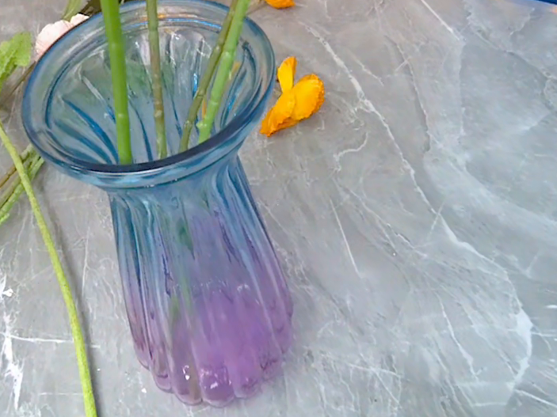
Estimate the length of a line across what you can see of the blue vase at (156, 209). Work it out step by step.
Real size: about 22.1 cm
Endpoints: (142, 3), (170, 391)
Size in pixels = sqrt((170 - 142)^2 + (391 - 3)^2) = 389 px
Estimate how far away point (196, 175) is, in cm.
19.5
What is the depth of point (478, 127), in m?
0.460
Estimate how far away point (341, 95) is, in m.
0.506
